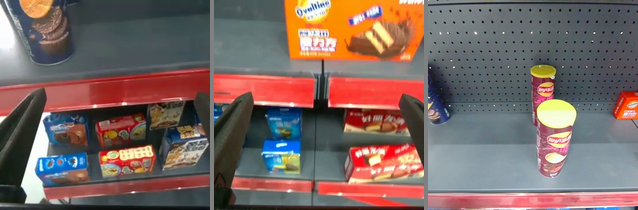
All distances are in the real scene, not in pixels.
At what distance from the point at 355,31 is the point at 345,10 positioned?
0.03 metres

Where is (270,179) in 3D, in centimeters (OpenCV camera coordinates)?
(-13.6, 20.9, 52.8)

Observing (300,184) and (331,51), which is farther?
(300,184)

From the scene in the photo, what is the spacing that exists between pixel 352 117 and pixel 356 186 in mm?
197

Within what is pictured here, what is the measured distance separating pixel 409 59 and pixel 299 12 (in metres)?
0.16

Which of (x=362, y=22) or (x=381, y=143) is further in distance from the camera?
(x=381, y=143)

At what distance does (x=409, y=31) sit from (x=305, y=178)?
441 millimetres

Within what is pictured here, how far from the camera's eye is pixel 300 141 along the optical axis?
481 millimetres

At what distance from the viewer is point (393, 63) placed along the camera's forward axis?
26.7 centimetres

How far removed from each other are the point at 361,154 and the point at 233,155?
1.399ft

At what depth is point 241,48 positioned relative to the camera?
0.28 m

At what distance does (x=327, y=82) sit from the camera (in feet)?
0.82

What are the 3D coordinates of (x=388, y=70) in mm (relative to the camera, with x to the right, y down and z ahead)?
(93, -47, 257)

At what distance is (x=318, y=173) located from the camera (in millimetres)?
538

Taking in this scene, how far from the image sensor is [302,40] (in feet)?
0.81

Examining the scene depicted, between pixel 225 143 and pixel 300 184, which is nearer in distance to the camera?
pixel 225 143

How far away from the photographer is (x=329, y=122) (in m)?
0.65

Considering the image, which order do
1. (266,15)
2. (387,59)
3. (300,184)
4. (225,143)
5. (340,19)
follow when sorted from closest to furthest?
(225,143) < (340,19) < (387,59) < (266,15) < (300,184)

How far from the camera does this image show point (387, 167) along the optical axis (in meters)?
0.48

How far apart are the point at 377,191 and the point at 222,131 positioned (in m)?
0.55

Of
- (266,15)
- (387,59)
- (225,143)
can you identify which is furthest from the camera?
(266,15)

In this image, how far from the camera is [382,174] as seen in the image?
500mm

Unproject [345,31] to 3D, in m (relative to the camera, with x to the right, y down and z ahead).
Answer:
(0.033, -0.092, 0.239)
